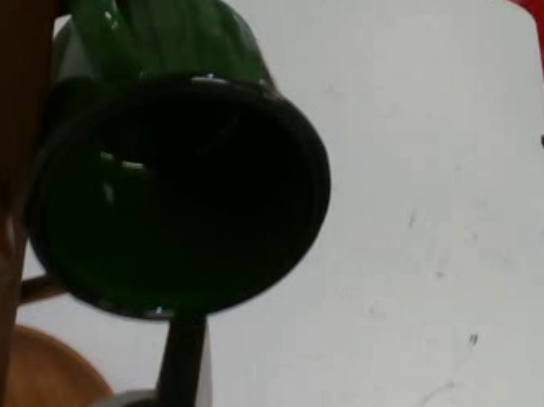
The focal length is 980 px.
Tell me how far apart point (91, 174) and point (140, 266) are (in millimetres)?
43

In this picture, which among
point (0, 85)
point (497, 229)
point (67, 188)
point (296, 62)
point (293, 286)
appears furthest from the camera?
point (296, 62)

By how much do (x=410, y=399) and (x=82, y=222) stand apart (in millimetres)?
291

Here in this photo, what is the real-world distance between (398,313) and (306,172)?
0.319 metres

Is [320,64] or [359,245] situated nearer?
[359,245]

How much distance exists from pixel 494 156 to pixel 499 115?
5.2 cm

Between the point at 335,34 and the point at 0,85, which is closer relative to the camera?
the point at 0,85

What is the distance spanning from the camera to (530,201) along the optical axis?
70.1cm

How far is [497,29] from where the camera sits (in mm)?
857

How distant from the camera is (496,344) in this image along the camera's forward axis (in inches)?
23.58

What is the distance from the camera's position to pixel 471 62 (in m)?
0.811

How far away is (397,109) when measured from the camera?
29.30 inches

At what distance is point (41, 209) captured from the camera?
0.929 ft

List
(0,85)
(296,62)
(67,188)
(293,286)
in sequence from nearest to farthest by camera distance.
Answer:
(0,85), (67,188), (293,286), (296,62)

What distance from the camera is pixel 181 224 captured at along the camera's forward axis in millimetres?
342

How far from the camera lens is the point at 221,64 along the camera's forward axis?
277 mm

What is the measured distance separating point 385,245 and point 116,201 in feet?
1.058

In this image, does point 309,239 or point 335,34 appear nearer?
point 309,239

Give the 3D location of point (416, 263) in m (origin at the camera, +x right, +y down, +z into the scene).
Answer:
(0.092, 0.038, 0.632)

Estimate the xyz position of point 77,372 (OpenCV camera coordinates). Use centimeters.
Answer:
(-9.9, 8.6, 49.9)

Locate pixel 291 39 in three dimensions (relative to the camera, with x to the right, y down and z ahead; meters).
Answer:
(0.016, -0.131, 0.778)

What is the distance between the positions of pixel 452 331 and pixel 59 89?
0.369 meters

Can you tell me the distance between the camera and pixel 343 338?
57.5cm
